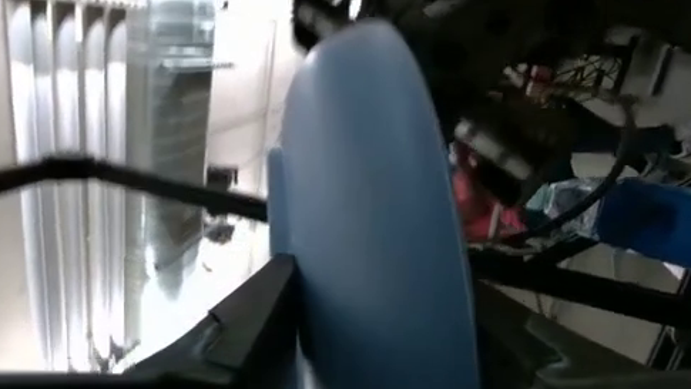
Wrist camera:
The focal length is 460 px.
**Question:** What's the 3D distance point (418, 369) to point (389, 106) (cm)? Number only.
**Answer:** 4.6

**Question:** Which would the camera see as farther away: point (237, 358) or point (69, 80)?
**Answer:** point (69, 80)

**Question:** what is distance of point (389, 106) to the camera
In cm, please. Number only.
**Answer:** 8.6

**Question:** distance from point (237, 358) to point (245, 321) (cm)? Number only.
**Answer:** 1.1

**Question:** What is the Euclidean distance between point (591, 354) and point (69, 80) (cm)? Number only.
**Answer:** 232.9

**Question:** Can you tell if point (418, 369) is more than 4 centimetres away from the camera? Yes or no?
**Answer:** yes

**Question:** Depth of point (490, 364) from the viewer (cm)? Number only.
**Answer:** 7.1

